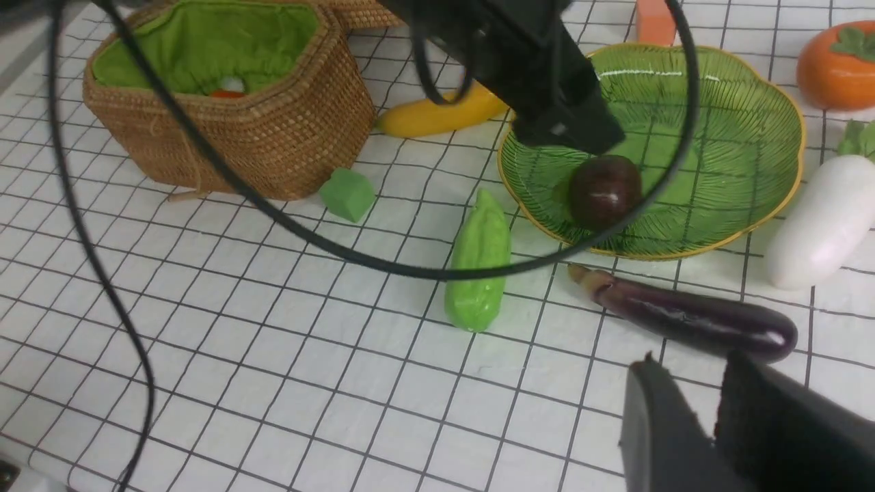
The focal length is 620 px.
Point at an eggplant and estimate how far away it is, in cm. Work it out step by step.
Location: (690, 320)
Endpoints: (674, 340), (685, 292)
Size in the image = √((685 - 674)² + (340 - 292)²) = 49 px
True size ≈ 3.6 cm
Depth = focal length · true size / size in the image = 620 · 3.6 / 49 = 45.6 cm
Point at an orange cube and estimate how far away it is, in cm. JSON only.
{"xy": [655, 20], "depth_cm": 62.4}
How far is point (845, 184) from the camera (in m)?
0.451
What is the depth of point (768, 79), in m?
0.596
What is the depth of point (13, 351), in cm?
60.7
